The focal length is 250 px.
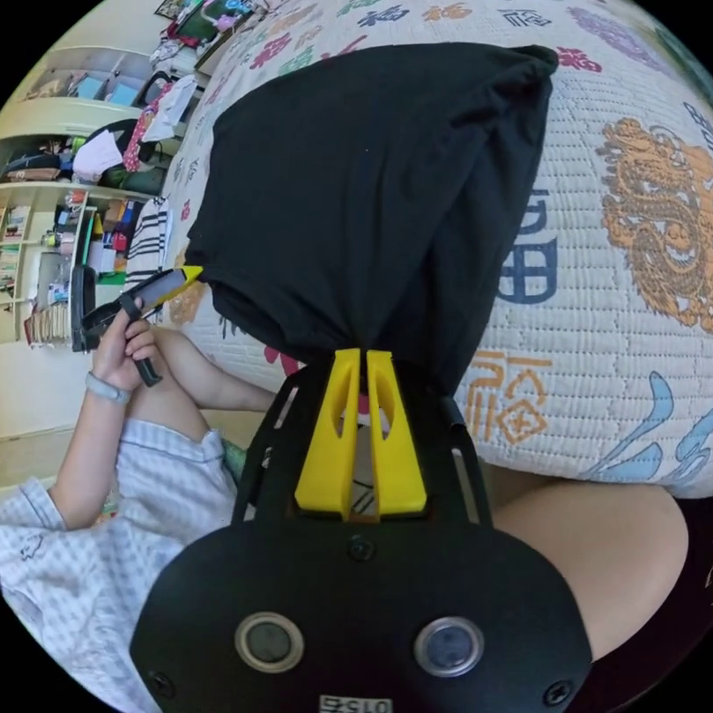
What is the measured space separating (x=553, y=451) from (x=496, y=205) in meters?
0.151

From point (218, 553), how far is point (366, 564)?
0.034 m

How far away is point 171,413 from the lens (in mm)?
319

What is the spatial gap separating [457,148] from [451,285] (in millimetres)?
94

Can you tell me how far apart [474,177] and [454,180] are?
0.013 metres

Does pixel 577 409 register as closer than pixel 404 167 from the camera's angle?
Yes

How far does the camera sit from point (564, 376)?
0.108 m

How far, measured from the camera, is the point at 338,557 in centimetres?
4.2

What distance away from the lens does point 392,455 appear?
2.76 inches

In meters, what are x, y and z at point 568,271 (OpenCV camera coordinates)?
(0.121, -0.049, 0.104)

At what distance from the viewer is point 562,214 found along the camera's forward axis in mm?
101

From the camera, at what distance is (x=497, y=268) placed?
0.409 ft

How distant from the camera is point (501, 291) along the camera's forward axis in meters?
0.128

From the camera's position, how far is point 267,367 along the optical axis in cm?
26.0

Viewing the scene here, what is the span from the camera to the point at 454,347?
0.462ft

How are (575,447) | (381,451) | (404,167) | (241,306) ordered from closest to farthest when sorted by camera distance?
(381,451) < (575,447) < (404,167) < (241,306)

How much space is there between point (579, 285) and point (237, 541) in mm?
184

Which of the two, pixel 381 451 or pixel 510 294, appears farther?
pixel 510 294

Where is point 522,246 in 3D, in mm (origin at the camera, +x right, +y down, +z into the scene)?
(98, -66, 119)

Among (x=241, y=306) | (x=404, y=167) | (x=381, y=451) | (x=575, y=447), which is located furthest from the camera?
(x=241, y=306)

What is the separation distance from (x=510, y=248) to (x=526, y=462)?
0.131 metres

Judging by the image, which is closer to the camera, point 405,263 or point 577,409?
point 577,409

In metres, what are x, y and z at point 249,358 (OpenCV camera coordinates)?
(-0.126, 0.002, 0.277)
